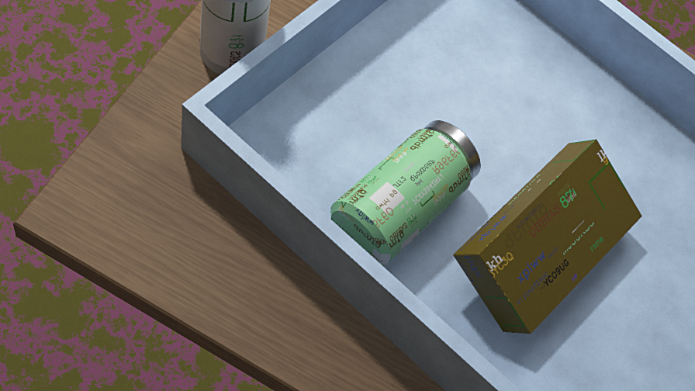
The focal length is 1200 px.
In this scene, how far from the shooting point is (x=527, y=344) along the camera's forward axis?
3.516ft

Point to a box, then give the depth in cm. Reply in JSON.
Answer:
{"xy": [548, 237], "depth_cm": 105.7}

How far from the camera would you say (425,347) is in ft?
3.33

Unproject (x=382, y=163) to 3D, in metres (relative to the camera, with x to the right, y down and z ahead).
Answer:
(0.032, -0.029, 1.076)

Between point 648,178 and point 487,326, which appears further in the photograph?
point 648,178

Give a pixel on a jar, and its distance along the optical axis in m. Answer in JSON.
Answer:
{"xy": [407, 190], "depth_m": 1.050}

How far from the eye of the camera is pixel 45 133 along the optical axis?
1954mm

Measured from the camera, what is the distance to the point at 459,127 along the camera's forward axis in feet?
3.85

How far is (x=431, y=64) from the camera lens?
47.52 inches

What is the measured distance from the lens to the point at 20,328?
1789 mm

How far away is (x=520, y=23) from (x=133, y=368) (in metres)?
0.85

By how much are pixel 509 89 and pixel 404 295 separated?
0.991 feet

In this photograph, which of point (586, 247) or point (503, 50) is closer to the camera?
point (586, 247)

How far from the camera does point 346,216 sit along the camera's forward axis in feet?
3.44

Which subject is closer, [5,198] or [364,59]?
[364,59]

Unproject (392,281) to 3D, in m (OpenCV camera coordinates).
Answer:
(0.037, 0.072, 1.004)

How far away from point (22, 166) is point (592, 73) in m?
1.04

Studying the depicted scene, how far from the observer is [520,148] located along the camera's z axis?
1172mm

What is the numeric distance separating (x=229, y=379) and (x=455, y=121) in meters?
0.76
